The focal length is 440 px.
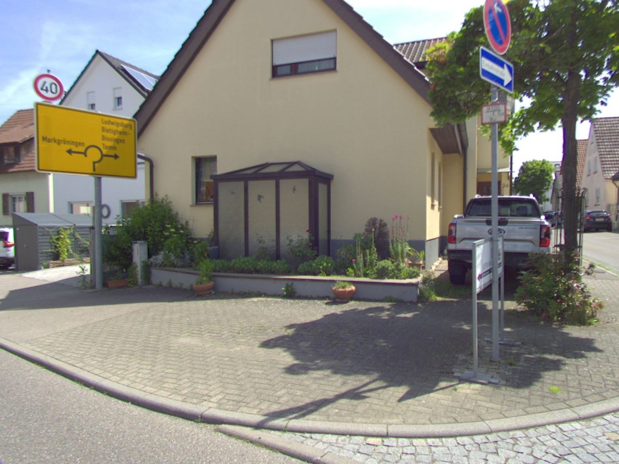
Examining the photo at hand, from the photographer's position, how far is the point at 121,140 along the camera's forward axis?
11.2 meters

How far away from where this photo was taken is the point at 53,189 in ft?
78.8

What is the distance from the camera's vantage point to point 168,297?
9.16 m

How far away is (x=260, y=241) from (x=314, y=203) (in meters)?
1.86

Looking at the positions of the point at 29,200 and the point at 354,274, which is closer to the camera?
the point at 354,274

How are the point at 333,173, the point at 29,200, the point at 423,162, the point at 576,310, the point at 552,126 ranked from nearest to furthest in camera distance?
the point at 576,310
the point at 552,126
the point at 423,162
the point at 333,173
the point at 29,200

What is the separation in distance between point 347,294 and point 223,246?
13.2 ft

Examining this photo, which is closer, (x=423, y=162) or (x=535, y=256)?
(x=535, y=256)

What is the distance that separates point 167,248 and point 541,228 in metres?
8.19

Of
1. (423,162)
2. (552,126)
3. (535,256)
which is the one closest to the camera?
(535,256)

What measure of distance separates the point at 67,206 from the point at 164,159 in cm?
1437

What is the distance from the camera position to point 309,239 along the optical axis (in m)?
10.3

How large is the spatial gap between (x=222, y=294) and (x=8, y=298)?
216 inches

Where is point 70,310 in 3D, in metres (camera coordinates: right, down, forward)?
(-4.51, 1.44, 8.48)

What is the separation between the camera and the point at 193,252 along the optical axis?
11330 millimetres

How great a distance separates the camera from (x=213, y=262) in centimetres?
999

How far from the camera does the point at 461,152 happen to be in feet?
44.5

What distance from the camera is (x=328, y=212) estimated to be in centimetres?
1056

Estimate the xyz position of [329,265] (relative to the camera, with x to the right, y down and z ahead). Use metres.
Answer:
(0.41, 0.64, 8.65)

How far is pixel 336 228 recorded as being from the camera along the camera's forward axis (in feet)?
34.5

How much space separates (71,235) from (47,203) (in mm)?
11914

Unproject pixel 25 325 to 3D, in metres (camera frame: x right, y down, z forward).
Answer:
(-4.82, 1.56, 7.65)

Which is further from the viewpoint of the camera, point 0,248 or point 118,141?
point 0,248
